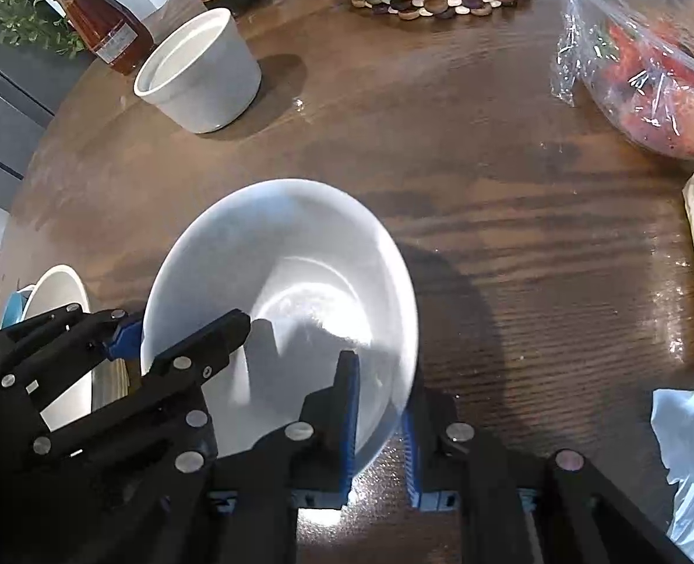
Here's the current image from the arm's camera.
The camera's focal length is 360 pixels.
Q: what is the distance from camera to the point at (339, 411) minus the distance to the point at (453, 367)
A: -4.5 cm.
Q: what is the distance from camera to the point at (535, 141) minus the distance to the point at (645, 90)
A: 6.7 cm.
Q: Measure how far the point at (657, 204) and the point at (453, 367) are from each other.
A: 12.6 cm.
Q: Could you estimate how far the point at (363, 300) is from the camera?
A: 14.8 cm.
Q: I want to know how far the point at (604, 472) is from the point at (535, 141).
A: 15.5 cm.
